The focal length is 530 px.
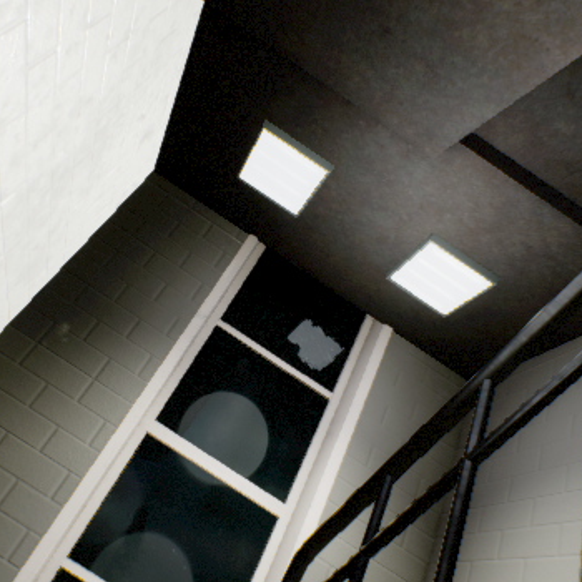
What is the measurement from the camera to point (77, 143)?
2445 millimetres

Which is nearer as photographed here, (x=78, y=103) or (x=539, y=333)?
(x=539, y=333)

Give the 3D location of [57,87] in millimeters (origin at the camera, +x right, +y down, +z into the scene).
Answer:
(-902, -782, 1973)

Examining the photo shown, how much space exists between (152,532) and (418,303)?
2333mm

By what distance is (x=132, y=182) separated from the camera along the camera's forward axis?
12.0 feet

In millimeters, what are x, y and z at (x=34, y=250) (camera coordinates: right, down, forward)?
(-1378, -218, 2731)

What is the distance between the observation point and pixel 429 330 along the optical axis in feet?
13.3

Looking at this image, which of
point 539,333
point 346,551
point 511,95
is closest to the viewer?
point 539,333

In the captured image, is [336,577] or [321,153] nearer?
[336,577]

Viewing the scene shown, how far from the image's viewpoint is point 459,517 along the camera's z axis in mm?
1009

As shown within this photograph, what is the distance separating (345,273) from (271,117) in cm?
130

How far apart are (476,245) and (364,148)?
0.91m

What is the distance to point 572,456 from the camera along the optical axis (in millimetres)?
2979

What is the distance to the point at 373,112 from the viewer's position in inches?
111

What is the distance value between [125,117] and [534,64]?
196 centimetres

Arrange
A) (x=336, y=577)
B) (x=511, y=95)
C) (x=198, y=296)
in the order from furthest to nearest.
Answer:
(x=198, y=296) > (x=511, y=95) > (x=336, y=577)

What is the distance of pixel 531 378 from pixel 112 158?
10.0 ft

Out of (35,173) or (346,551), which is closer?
(35,173)

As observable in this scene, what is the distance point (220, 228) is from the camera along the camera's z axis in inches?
158

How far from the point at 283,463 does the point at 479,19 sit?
2.77m

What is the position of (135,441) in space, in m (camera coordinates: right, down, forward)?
(-0.97, 0.92, 3.20)

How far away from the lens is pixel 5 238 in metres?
2.33

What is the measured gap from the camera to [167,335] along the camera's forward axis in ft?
11.3
